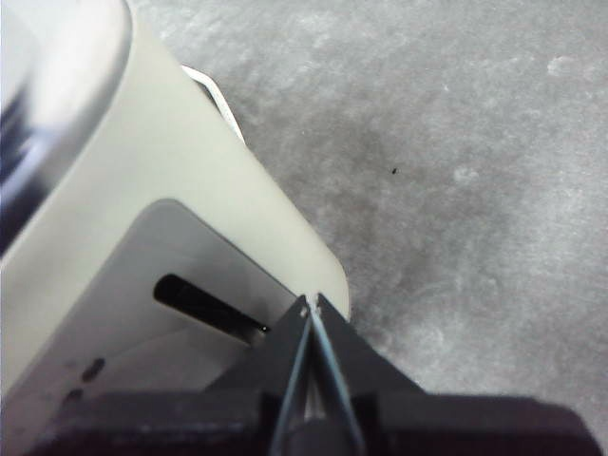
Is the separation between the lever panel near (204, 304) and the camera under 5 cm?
no
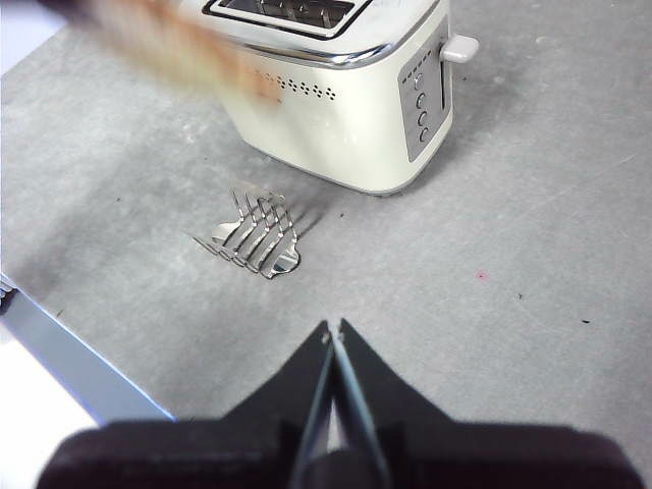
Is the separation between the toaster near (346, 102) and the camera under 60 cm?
yes
